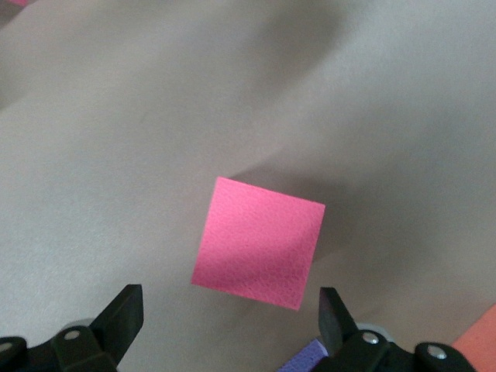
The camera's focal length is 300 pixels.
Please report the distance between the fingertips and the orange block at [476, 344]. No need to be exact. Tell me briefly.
From the fingertips, the distance to the orange block at [476, 344] comes to 18 cm.
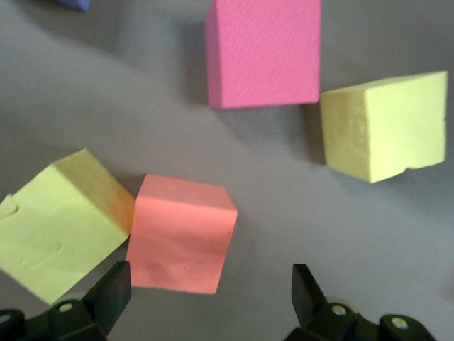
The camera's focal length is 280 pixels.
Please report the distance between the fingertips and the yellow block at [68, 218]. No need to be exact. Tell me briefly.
From the fingertips, the distance to the yellow block at [68, 218] comes to 9 cm.
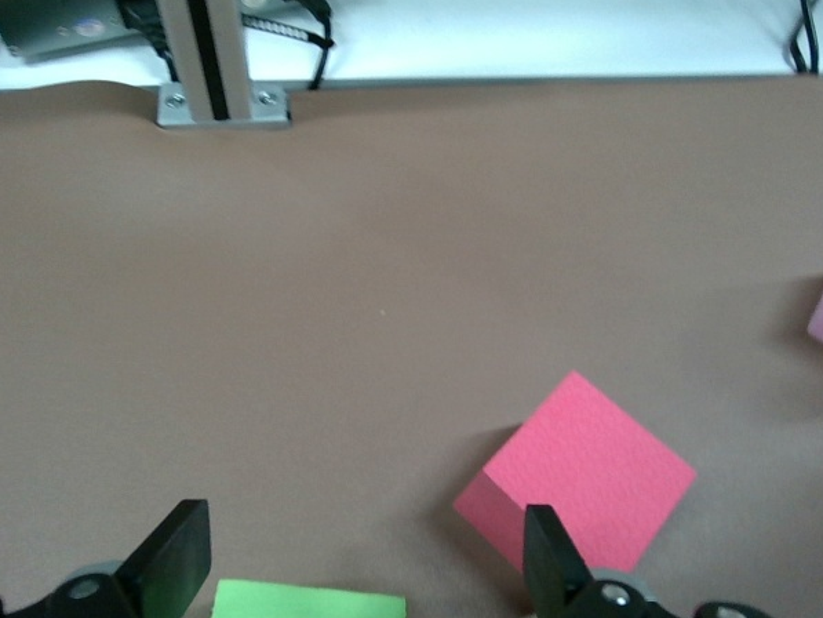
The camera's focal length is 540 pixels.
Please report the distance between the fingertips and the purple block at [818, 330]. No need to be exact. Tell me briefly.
From the fingertips, the distance to the purple block at [818, 330] comes to 31 cm.
